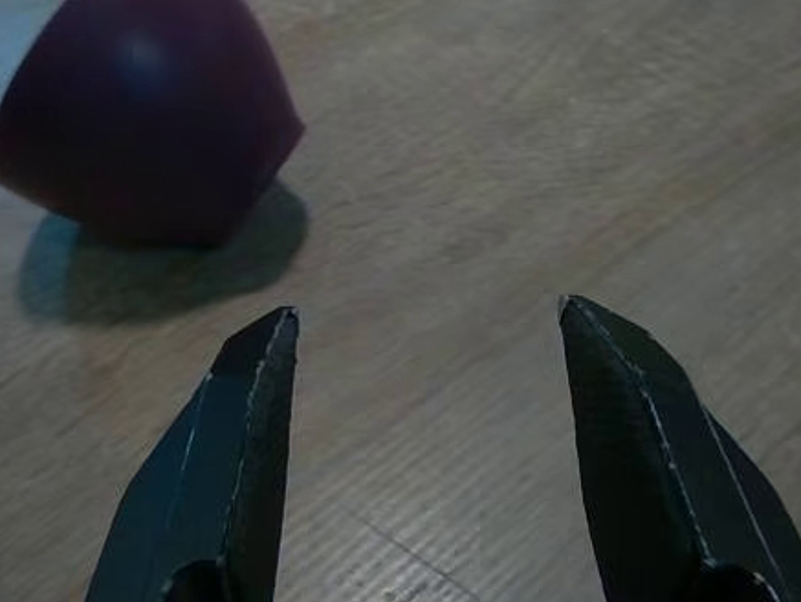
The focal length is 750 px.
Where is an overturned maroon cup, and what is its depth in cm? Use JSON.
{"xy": [143, 90], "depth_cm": 18.4}
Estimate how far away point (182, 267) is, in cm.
22.5
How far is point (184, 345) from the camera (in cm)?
20.5
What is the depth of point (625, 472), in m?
0.080
